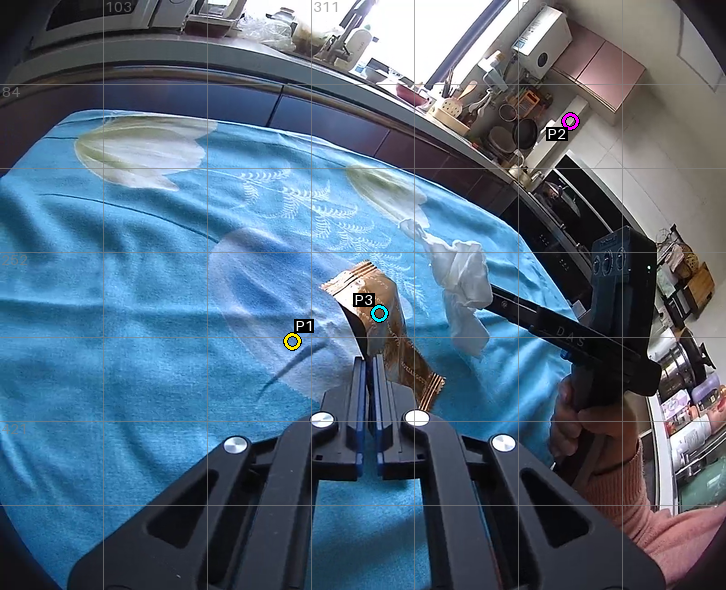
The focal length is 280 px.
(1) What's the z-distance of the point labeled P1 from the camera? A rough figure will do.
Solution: 6 inches
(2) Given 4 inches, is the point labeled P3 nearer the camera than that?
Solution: No
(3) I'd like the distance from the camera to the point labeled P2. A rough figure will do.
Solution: 51 inches
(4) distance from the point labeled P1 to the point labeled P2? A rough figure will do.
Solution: 88 inches
